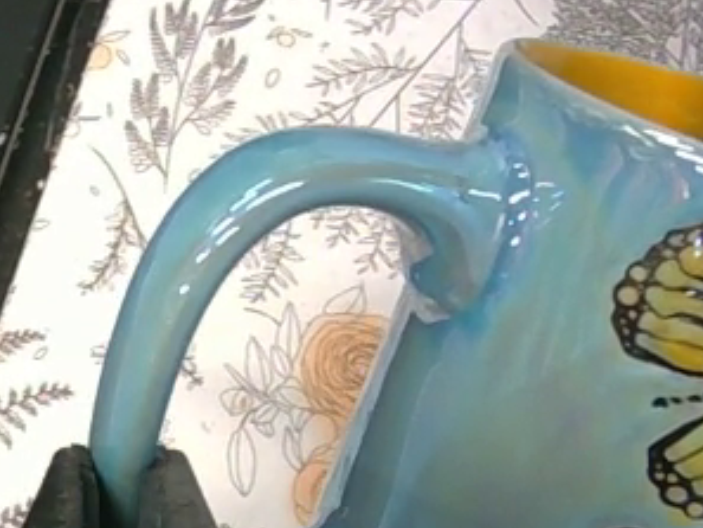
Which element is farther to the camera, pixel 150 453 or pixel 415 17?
pixel 415 17

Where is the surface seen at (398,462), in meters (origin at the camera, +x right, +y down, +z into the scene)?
(0.006, 0.026, 0.135)

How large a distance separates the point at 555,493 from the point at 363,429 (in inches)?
1.08

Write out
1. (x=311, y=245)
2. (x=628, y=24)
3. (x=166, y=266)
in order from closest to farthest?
1. (x=166, y=266)
2. (x=311, y=245)
3. (x=628, y=24)

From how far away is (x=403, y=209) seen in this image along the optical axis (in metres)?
0.13

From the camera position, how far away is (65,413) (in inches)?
11.80

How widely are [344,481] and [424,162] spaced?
47 millimetres

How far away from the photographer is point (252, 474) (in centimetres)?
31.0

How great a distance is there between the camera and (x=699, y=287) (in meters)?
0.12

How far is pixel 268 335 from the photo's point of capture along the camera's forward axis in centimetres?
32.8

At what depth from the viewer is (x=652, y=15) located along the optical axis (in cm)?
41.8

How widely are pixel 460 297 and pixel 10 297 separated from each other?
0.21m

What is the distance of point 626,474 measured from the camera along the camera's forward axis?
4.91 inches

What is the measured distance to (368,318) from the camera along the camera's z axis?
340 mm

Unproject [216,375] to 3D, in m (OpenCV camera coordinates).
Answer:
(-0.042, 0.035, 0.318)

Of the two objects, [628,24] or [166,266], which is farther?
[628,24]

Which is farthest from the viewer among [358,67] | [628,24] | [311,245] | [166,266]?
[628,24]

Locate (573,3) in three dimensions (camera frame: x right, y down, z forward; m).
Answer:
(0.078, -0.094, 0.409)

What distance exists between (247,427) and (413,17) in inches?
6.48

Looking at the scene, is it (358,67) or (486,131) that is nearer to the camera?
(486,131)

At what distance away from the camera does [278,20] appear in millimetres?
372

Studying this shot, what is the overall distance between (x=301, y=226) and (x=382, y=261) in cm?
2.9

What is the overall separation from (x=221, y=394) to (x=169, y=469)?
0.622ft
